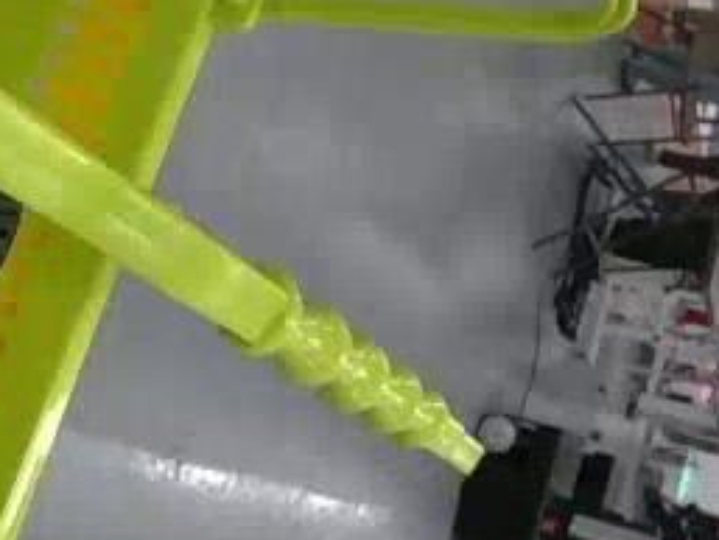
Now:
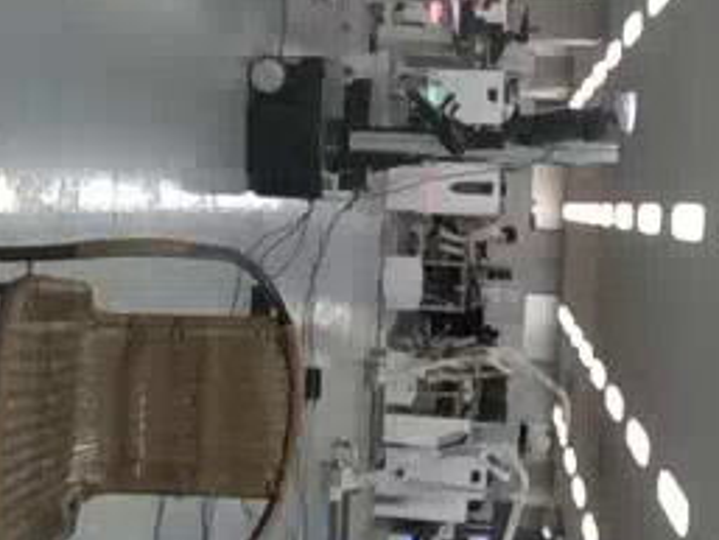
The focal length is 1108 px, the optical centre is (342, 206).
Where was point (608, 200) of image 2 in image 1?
out of view
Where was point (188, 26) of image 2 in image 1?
[421, 370]
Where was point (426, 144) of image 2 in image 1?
out of view
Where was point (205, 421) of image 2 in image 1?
out of view
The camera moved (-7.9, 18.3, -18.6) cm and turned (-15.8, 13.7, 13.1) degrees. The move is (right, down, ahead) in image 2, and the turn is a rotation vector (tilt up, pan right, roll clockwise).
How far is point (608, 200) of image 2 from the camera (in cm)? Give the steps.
Same point in image 1: out of view, so can't triangulate
Depth ~ 943.5 cm
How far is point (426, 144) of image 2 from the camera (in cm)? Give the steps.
Same point in image 1: out of view, so can't triangulate
Depth ~ 464.2 cm
